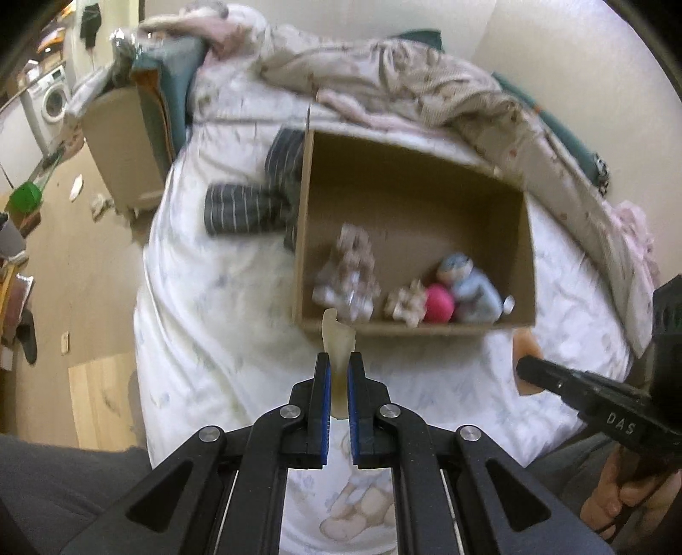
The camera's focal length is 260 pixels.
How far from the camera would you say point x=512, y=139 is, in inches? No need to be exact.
Roughly 21in.
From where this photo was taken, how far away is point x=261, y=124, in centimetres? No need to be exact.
Its depth is about 49cm.
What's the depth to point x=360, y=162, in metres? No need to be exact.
0.27m or so.
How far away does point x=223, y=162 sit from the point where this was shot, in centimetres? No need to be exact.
Estimated at 40cm.
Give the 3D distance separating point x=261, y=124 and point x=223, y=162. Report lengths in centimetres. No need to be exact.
Just about 18cm.
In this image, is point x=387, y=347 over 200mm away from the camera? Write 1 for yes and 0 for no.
1
